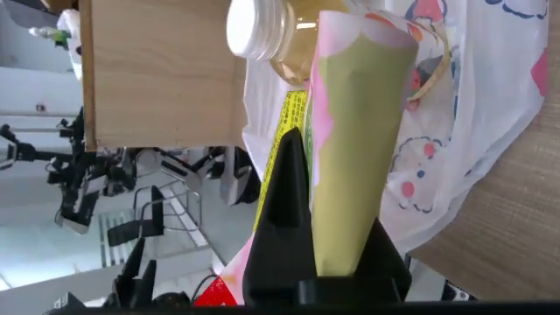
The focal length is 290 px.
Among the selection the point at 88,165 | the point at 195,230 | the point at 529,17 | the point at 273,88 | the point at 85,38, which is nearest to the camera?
the point at 529,17

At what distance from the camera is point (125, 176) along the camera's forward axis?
1.400 meters

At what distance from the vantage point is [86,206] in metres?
1.357

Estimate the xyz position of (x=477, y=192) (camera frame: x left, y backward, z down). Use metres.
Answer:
(-0.157, -0.227, 0.030)

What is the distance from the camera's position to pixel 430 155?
0.247 m

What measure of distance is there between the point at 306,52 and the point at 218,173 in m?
2.081

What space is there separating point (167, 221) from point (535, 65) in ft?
11.705

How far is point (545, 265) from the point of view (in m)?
0.194

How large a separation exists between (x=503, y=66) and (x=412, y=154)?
10.9 cm

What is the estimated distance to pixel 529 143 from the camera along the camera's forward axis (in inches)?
7.98

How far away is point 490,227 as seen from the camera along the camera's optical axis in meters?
0.219

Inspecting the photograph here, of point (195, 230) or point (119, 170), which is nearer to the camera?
point (119, 170)

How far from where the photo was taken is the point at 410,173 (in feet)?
0.808

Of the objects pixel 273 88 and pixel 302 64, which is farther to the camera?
pixel 273 88

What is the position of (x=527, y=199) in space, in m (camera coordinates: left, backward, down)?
(-0.174, -0.201, 0.031)

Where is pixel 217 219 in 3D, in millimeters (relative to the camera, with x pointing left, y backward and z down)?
(598, -2771, 620)

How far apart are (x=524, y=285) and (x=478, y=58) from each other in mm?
164

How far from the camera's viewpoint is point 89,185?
1.317m

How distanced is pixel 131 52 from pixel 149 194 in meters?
3.396

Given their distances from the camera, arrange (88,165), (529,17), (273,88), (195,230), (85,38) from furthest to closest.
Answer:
(195,230)
(88,165)
(85,38)
(273,88)
(529,17)

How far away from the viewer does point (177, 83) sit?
0.530 metres

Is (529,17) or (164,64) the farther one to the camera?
(164,64)

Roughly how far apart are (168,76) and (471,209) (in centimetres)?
49.3
